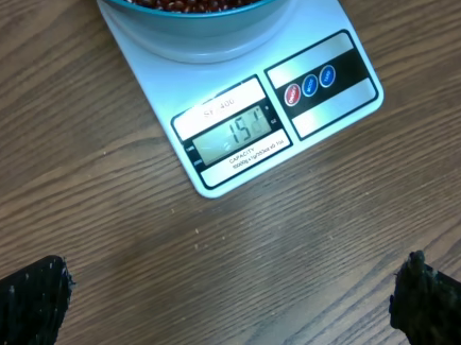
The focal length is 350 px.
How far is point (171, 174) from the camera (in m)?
0.250
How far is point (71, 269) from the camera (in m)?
0.240
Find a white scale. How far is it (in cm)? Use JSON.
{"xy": [254, 91], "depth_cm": 23.7}
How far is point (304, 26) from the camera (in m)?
0.241
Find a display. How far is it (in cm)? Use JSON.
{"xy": [244, 127], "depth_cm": 23.7}
